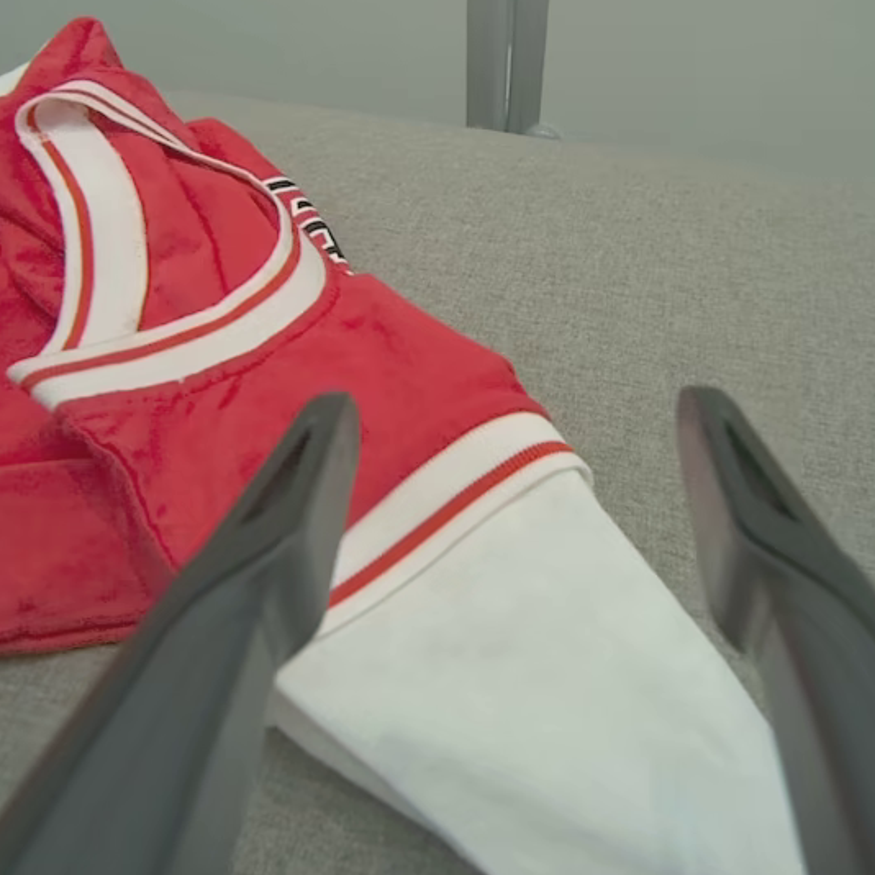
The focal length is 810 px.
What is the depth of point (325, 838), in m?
0.156
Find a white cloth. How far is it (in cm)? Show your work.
Location: (520, 702)
Endpoints: (472, 861), (725, 666)
Apparent size = √((725 − 472)² + (861 − 666)²) = 319 px
Actual size ≈ 5.7 cm
Depth = focal length × actual size / apparent size = 810 × 5.7 / 319 = 14.5 cm
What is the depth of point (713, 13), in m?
0.683
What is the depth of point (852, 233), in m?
0.354
